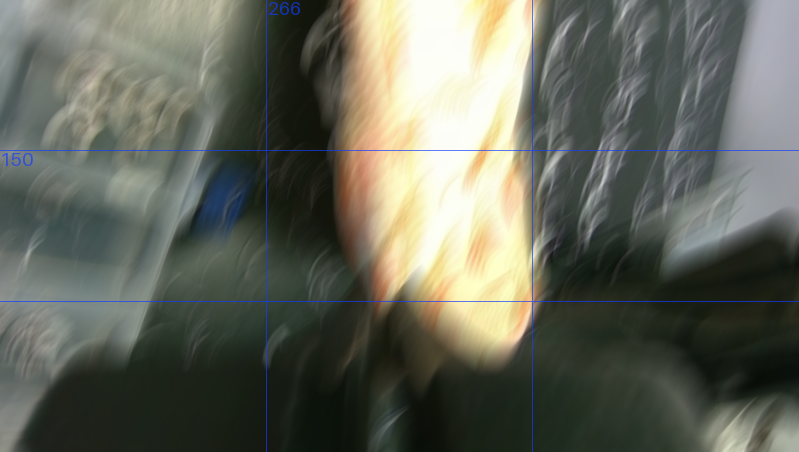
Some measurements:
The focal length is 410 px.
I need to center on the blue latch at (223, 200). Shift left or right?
left
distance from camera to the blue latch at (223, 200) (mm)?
184 mm
